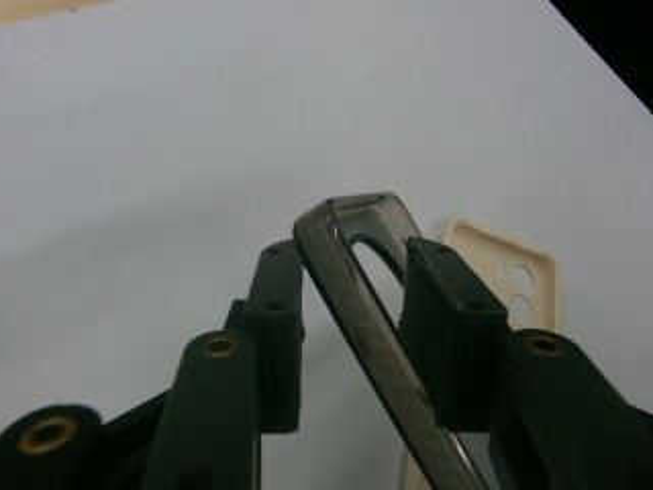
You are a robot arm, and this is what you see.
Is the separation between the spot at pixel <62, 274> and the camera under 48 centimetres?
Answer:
Yes.
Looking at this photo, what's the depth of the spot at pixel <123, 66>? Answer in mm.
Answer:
253
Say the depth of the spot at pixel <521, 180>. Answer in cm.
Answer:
31.6
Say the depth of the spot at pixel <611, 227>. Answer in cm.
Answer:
32.5
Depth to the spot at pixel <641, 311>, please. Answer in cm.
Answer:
30.3
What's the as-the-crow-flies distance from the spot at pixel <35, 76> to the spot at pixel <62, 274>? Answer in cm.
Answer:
11.4
